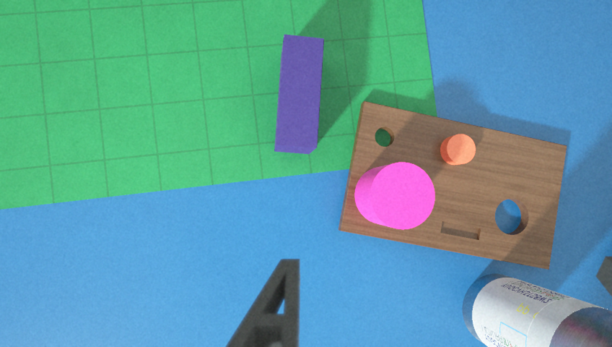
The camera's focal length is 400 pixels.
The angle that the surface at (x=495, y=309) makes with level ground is 90 degrees.
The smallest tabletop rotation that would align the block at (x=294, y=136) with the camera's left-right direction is 86 degrees.
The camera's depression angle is 83 degrees.
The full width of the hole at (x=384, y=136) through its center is 1.5 cm.
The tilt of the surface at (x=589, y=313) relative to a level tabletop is 90 degrees.
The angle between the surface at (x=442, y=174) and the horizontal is 0 degrees.
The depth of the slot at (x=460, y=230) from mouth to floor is 0.3 cm.
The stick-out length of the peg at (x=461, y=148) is 1.1 cm.
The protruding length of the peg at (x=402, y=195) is 4.3 cm.
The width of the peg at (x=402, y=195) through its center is 4.3 cm.
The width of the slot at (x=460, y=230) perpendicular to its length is 0.9 cm.
